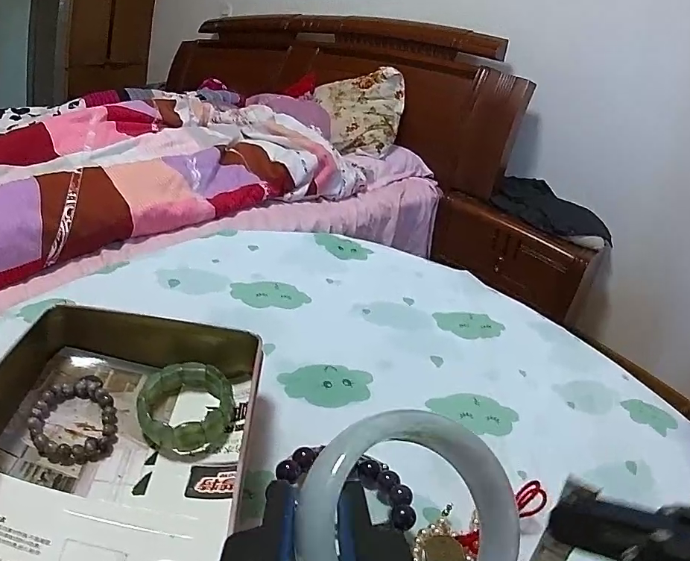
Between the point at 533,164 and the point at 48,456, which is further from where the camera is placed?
the point at 533,164

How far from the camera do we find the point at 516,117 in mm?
1461

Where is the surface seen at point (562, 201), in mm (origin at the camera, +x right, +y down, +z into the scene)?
(783, -318, 1519)

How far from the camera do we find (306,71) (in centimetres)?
192.1

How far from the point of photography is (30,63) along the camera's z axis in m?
2.769

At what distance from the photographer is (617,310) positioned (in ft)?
5.075

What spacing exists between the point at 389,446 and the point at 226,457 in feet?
0.332

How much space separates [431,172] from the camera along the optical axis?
1635 millimetres

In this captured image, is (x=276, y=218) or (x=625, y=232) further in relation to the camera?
(x=625, y=232)

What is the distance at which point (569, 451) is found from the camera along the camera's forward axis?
0.288 metres

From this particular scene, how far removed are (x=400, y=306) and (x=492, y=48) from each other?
4.849ft

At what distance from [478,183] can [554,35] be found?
705mm

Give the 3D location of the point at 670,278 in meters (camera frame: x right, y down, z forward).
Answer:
(1.203, -0.076, 1.395)

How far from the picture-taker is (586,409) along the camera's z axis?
33.2 cm

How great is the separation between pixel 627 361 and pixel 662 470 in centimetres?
155.4

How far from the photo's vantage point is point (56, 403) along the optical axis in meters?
0.236

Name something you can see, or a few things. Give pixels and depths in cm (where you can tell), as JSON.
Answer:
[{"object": "patchwork quilt", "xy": [10, 221], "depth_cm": 61.6}, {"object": "pale jade bangle", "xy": [494, 504]}, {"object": "green bracelet", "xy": [186, 412]}, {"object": "grey bead bracelet", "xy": [74, 422]}, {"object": "green-cloud cloth", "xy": [457, 325], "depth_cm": 41.1}]

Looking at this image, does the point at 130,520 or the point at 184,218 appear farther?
the point at 184,218
